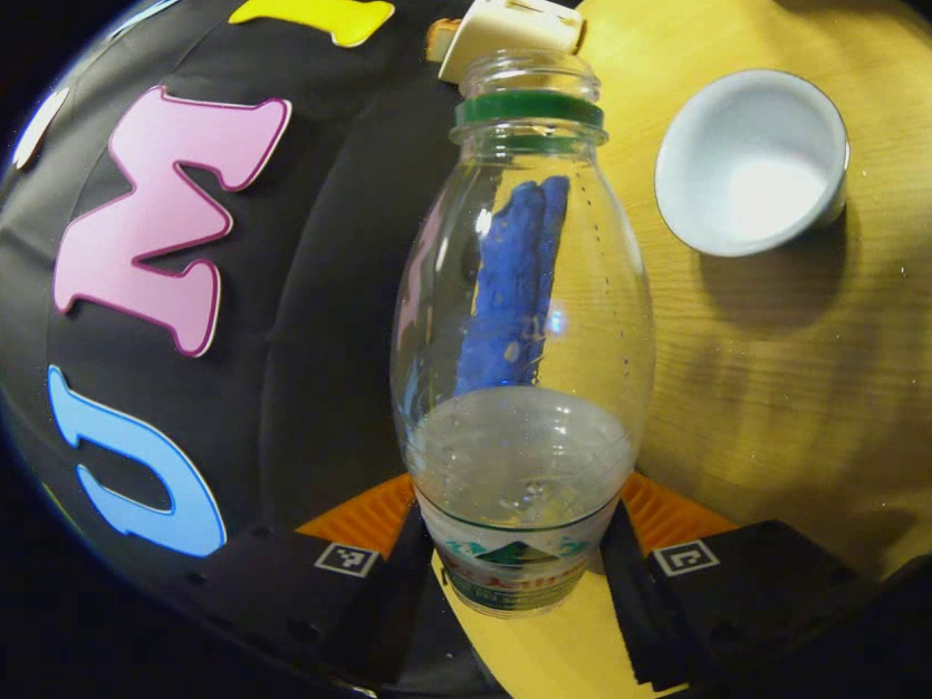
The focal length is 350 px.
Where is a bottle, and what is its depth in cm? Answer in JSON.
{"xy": [524, 328], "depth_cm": 7.0}
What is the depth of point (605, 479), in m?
0.08
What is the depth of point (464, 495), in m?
0.08
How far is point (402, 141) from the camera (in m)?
0.38
